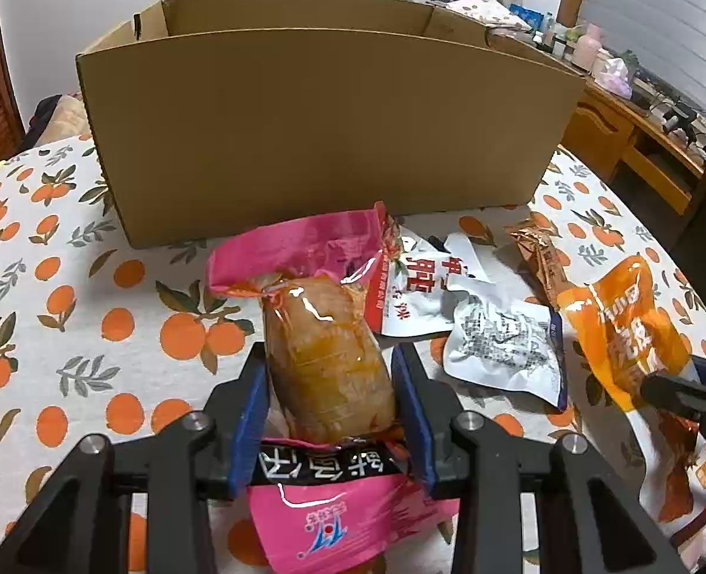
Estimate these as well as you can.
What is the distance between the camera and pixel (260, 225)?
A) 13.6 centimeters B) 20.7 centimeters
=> B) 20.7 centimeters
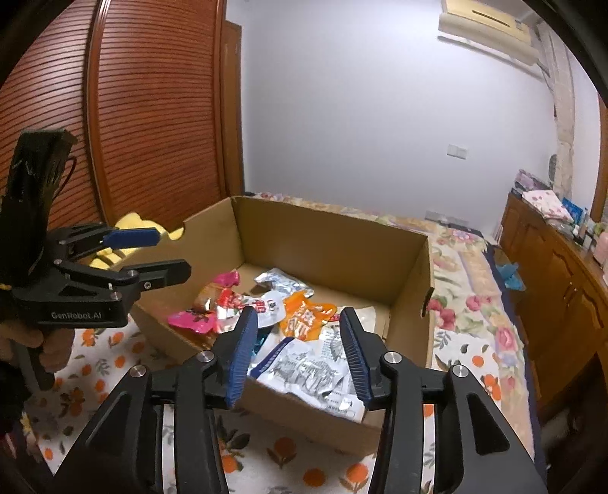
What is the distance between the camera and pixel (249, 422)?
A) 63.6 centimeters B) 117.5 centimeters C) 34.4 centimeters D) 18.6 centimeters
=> D) 18.6 centimeters
